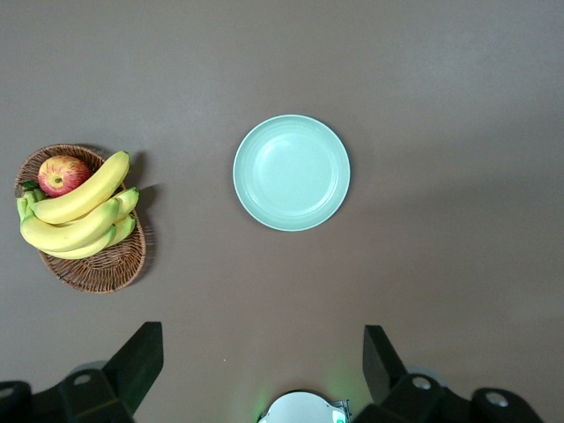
camera range to the spot at pixel (x=241, y=150):
581 mm
real distance the spot at pixel (x=241, y=150) to the spot at pixel (x=518, y=330):
638 mm
viewer distance to the spot at pixel (x=311, y=302):
667 mm
straight-line distance the spot at pixel (x=301, y=47) to the spot at pixel (x=508, y=256):
530 mm
depth reading for the spot at pixel (x=508, y=256):
631 mm
depth to the spot at pixel (x=277, y=168):
603 mm
measured depth of the spot at pixel (x=301, y=47):
558 mm
the spot at pixel (x=126, y=58) range from camera:
570 mm
